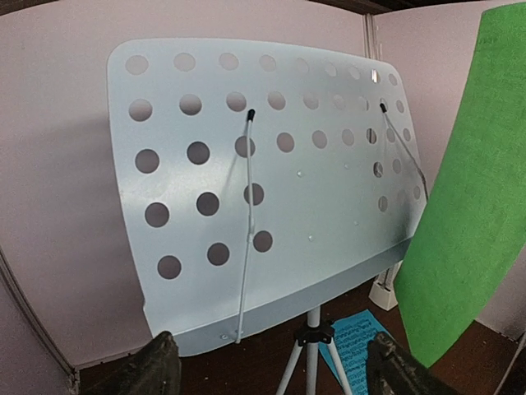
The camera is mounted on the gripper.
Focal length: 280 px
| fingertips to the tripod at pixel (316, 331) (inches) | 12 |
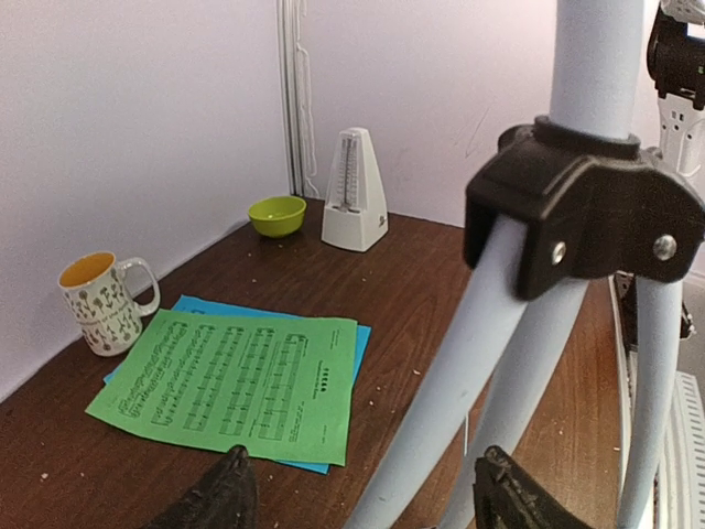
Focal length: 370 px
| fingertips to the tripod at pixel (571, 206) (inches) | 3 |
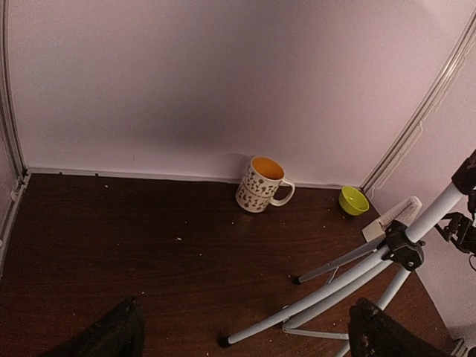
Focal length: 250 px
| fingertips to the tripod at pixel (400, 245) (inches) | 8 |
